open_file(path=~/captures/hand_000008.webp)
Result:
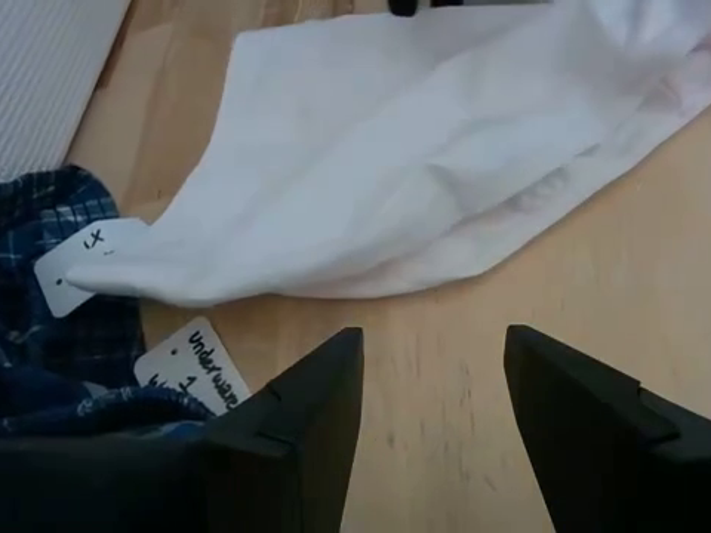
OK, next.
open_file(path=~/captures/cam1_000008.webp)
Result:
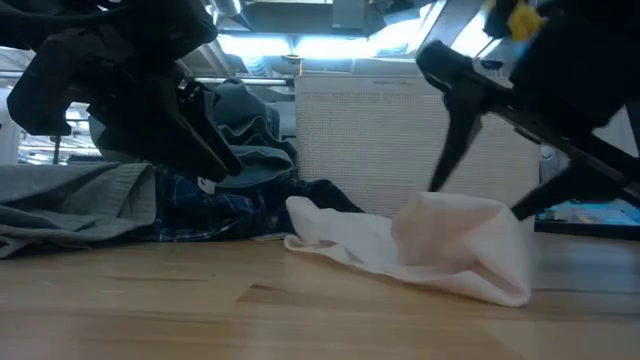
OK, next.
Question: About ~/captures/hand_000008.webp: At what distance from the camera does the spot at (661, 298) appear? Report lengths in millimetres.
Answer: About 151mm.

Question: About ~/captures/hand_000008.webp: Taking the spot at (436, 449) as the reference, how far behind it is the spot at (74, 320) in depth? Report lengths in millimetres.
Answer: About 49mm.

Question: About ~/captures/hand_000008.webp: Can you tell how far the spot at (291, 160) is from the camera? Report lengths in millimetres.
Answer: About 218mm.

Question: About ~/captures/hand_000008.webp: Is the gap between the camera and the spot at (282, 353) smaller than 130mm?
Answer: No.

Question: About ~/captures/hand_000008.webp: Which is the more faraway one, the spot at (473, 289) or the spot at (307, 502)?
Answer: The spot at (473, 289).

